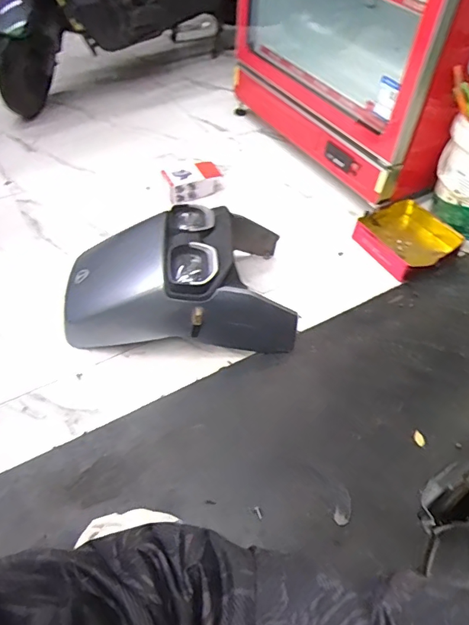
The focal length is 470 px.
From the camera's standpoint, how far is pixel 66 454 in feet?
3.193

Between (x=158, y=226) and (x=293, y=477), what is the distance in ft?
2.183

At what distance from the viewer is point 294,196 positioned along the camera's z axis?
5.335 ft

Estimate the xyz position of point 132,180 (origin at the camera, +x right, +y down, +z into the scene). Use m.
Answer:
(-0.339, -0.442, 1.561)

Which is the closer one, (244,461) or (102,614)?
(102,614)

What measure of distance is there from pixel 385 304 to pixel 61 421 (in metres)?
0.893

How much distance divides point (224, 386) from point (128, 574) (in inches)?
30.80

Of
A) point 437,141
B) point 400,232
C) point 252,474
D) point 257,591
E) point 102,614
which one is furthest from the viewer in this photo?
point 400,232

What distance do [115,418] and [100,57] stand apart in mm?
1454

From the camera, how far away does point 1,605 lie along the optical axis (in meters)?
0.253

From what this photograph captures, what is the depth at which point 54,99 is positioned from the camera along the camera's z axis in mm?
1878

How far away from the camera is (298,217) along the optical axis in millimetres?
1550

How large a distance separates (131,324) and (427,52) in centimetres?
99.1

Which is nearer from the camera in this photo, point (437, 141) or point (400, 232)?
point (437, 141)

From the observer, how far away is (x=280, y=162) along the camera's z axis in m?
1.791

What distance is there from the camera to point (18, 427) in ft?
3.268

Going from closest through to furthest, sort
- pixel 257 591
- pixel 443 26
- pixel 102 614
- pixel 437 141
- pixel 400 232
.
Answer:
pixel 102 614, pixel 257 591, pixel 443 26, pixel 437 141, pixel 400 232

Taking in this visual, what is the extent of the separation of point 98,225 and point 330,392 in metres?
0.876

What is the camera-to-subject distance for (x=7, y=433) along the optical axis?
0.985 meters

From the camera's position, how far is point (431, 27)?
1115 millimetres

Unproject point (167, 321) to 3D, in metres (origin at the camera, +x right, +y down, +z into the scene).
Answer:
(-0.160, 0.021, 1.125)

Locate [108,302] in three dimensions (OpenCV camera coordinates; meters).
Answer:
(-0.299, -0.025, 1.106)
